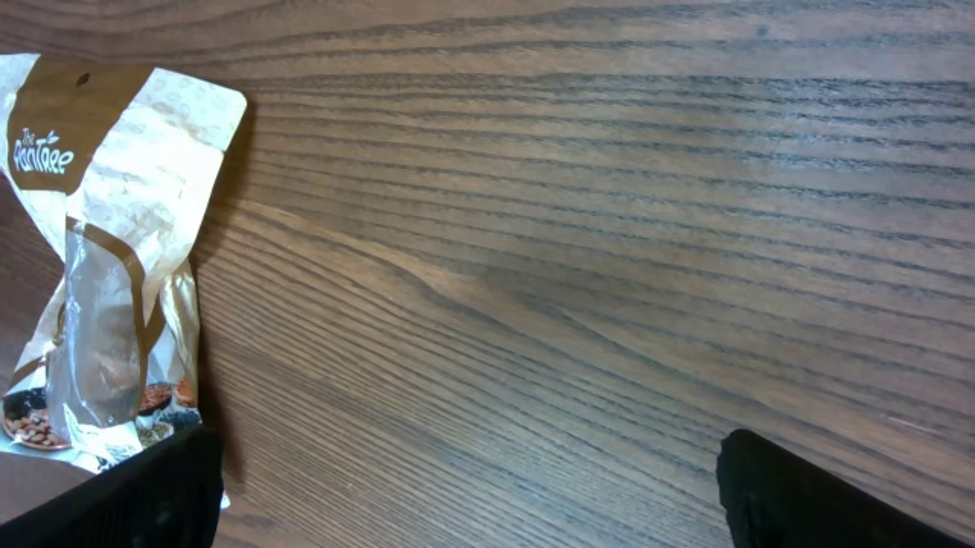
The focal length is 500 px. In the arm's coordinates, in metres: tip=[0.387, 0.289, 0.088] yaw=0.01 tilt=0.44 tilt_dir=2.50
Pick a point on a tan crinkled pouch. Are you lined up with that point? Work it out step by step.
Tan crinkled pouch: pixel (119, 130)
Spot straight below the gripper: (575, 327)
Gap right in the image ≈ -0.185 m
Gap up in the image ≈ 0.074 m
Image right, in the arm's axes = (cos(yaw), sin(yaw)) = (cos(0.01), sin(0.01)) = (1.000, 0.010)
Image up, in the arm's axes = (-sin(yaw), cos(yaw)) = (-0.010, 1.000)
Move = gap right × image right + gap up × image up = -0.185 × (1.000, 0.010) + 0.074 × (-0.010, 1.000) = (-0.186, 0.072) m
Goal = tip + move = (0.387, 0.289) + (-0.186, 0.072) = (0.201, 0.361) m
Length of the move = √((-0.186)² + 0.072²) = 0.199 m
Lined up (within 0.02 m)? 0.199 ≥ 0.02, so no
